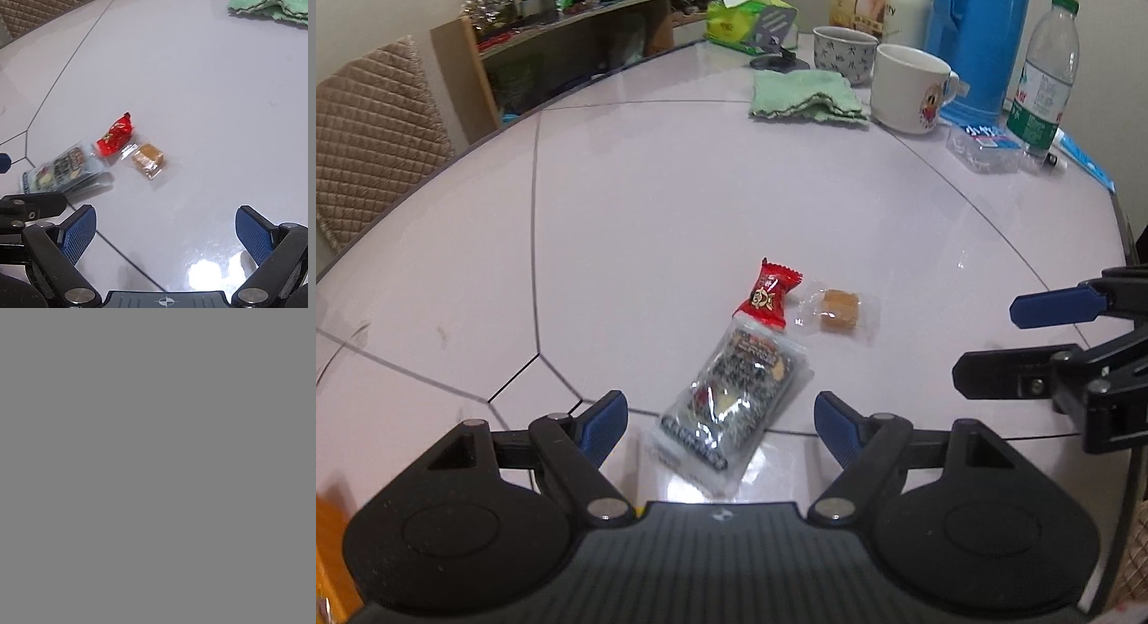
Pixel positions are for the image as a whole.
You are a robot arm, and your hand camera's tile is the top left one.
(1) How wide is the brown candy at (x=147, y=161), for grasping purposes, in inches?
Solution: 1.0 in
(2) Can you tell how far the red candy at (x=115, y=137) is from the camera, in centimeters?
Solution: 26.4 cm
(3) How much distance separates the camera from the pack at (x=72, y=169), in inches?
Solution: 9.5 in
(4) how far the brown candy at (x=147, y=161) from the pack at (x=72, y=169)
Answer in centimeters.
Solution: 6.5 cm
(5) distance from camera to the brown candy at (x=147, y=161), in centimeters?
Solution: 24.0 cm
